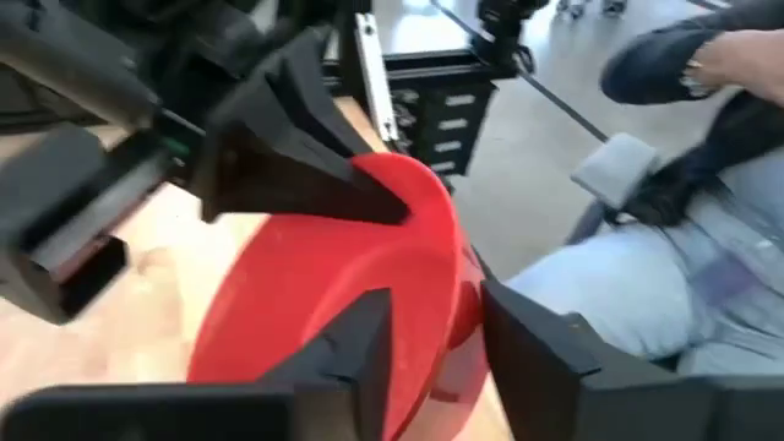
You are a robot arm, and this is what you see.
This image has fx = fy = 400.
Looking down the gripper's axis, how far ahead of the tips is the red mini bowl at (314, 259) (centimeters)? ~6.4 cm
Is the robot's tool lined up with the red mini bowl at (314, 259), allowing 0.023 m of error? no
